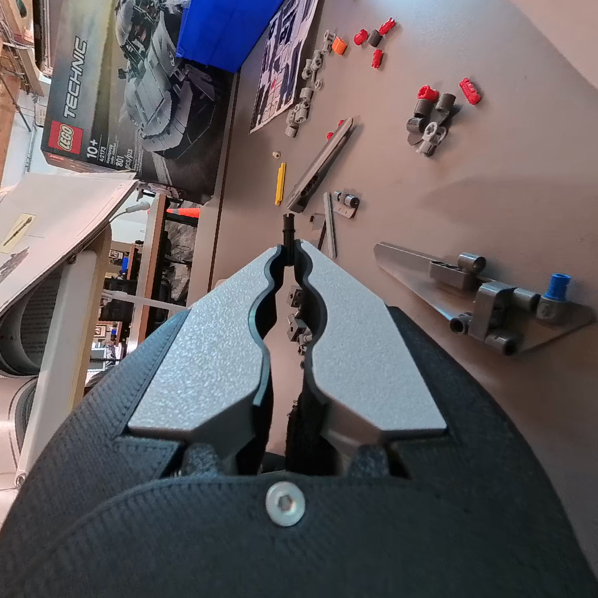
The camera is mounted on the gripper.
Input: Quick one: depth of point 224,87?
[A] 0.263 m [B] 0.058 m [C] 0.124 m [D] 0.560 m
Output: [D]
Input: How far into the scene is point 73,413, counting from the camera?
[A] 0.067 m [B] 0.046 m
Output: [A]
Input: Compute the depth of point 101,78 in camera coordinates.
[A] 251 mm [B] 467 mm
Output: [B]
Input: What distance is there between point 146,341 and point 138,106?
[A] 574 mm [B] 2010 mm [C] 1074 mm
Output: [A]
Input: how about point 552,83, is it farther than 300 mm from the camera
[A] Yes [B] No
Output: [B]
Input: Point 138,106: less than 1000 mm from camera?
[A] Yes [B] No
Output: [A]
